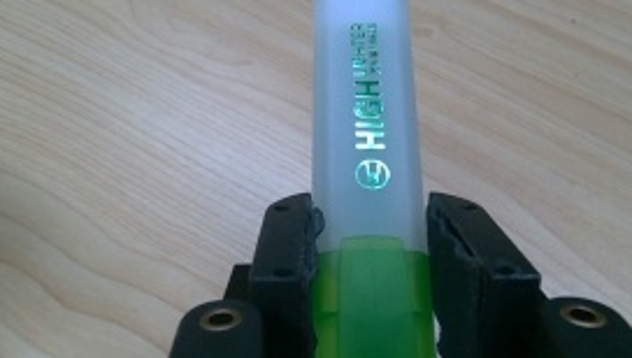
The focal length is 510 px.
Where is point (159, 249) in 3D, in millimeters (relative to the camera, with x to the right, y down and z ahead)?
(-58, 26, 187)

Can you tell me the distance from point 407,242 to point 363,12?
2.86 inches

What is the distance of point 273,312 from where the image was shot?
0.241ft

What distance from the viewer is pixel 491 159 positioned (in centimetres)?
20.9

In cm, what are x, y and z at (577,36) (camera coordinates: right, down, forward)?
(12.8, -7.0, 24.6)

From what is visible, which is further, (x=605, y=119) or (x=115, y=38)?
(x=115, y=38)

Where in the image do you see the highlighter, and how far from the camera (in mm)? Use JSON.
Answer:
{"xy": [363, 152], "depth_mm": 108}

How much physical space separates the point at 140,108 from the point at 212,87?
0.03 metres

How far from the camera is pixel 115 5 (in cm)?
25.4

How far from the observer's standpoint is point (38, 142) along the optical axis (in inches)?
8.27

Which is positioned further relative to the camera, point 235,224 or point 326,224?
point 235,224

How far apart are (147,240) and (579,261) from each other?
0.16 meters

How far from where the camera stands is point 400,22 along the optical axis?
0.14 meters

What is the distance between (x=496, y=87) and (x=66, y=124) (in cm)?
18.8

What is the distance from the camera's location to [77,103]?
221mm

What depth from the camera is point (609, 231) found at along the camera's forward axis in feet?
0.63

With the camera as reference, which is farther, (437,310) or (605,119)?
(605,119)

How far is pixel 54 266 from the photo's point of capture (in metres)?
0.18
